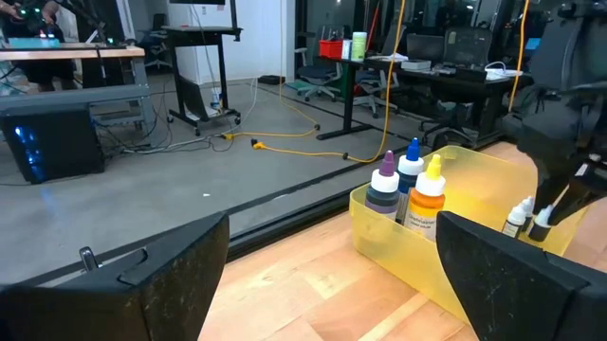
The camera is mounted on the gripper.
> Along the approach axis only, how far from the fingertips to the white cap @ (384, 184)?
The white cap @ (384, 184) lies ahead of the gripper tips, along the gripper axis, by 7.5 inches.
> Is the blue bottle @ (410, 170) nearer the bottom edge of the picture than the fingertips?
No.
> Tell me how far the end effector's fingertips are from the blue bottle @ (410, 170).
The separation between the fingertips and the blue bottle @ (410, 170) measures 10.2 inches.
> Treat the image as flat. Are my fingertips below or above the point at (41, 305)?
In the image, the fingertips are above the point at (41, 305).
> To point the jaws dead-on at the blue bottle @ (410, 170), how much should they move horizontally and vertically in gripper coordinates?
Aligning the claw with the blue bottle @ (410, 170) in the gripper's frame takes 4.1 inches right and 2.3 inches down.
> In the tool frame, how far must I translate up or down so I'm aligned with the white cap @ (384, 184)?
In the tool frame, the vertical correction needed to align with the white cap @ (384, 184) is 2.4 inches down.
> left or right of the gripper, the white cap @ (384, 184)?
With the gripper as reference, the white cap @ (384, 184) sits to the right.
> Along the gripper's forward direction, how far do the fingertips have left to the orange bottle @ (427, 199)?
The gripper's remaining advance to be level with the orange bottle @ (427, 199) is 7.1 inches.
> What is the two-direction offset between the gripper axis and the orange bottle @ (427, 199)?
To line the gripper up with the orange bottle @ (427, 199) in its own frame, it should move 4.3 inches right and 2.8 inches down.
